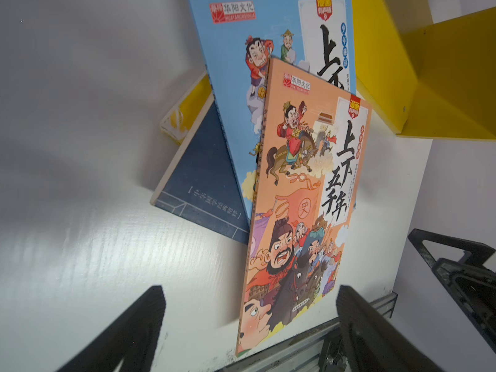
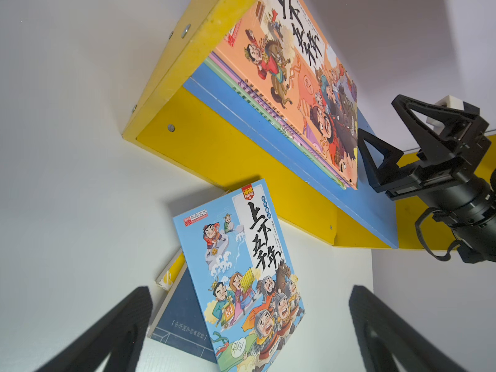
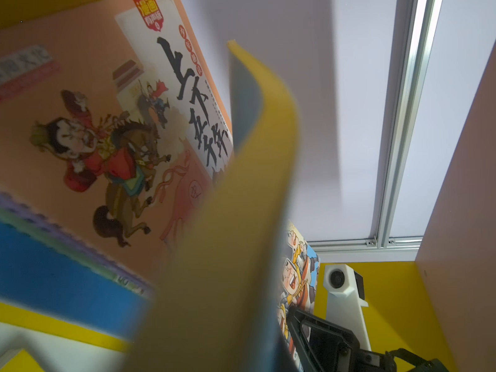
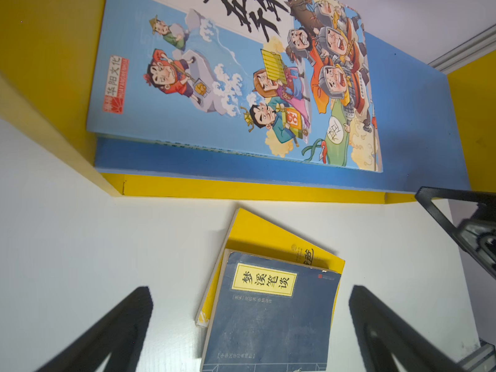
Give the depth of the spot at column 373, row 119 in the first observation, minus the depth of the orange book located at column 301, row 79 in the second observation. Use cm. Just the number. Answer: 11.1
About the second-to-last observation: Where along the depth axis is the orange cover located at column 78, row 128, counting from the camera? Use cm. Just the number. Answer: 8.5
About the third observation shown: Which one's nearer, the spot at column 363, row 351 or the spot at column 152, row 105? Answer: spot at column 152, row 105
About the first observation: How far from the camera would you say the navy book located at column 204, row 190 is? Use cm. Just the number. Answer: 14.5
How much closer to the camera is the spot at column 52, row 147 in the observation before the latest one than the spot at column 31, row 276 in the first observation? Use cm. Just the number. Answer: 3.6
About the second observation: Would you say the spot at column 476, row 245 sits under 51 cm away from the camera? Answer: Yes
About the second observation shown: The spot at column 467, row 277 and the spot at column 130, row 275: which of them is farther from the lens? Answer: spot at column 467, row 277
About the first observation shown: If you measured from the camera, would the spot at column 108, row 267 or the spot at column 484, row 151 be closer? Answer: spot at column 108, row 267
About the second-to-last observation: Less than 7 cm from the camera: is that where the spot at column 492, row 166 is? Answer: No
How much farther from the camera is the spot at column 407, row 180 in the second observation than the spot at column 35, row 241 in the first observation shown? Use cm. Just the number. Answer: 16.4
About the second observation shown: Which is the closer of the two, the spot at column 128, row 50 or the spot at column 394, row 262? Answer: spot at column 128, row 50
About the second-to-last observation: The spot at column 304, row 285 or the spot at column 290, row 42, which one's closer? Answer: spot at column 304, row 285
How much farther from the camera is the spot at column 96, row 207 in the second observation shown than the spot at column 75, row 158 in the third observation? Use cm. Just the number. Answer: 12.8
